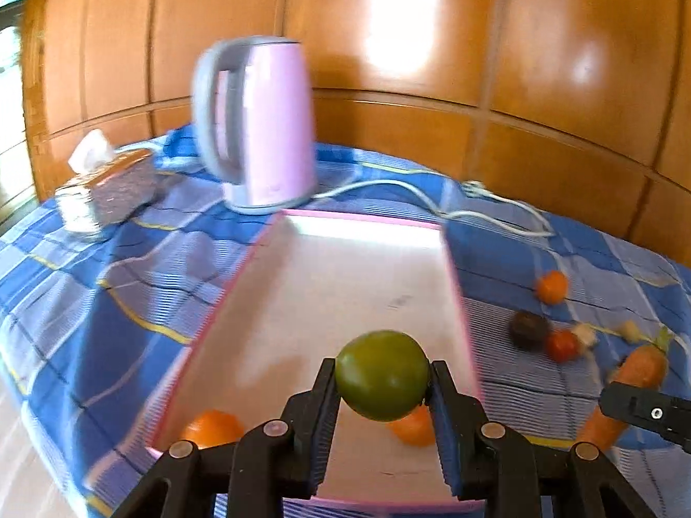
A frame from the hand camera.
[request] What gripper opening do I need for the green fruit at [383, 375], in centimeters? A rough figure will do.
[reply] About 3 centimeters
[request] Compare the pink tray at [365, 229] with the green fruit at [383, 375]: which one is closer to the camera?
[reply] The green fruit
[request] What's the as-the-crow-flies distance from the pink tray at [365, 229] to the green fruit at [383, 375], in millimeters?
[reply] About 277 millimeters
